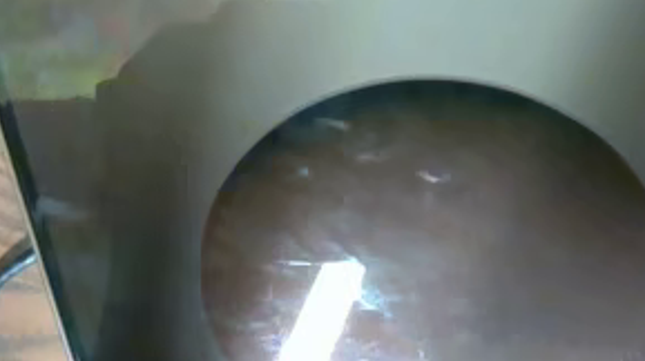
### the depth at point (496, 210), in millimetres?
Maybe 69 millimetres.

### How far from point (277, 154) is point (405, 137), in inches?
They're about 0.5 inches apart.

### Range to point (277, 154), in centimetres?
Somewhere near 7.1 centimetres.

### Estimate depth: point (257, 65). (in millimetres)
Around 69 millimetres.

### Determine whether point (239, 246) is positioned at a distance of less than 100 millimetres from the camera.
yes

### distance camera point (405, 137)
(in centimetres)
I'd estimate 6.9 centimetres.

